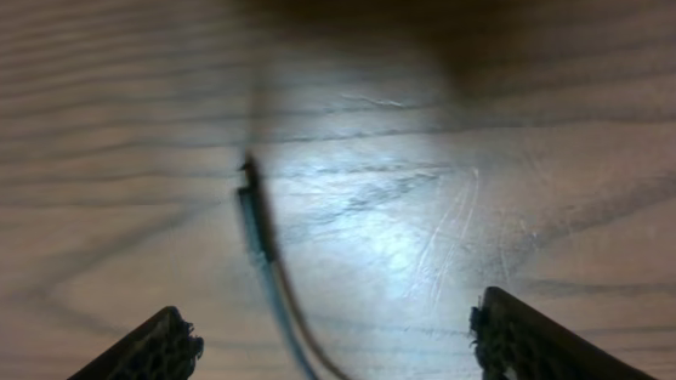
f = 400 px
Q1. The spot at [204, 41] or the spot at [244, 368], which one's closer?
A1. The spot at [204, 41] is in front.

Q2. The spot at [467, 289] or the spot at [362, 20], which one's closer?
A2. The spot at [362, 20] is in front.

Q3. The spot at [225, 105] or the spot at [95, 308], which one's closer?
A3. The spot at [225, 105] is in front.

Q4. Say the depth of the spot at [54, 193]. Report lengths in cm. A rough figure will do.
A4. It's 14 cm away.

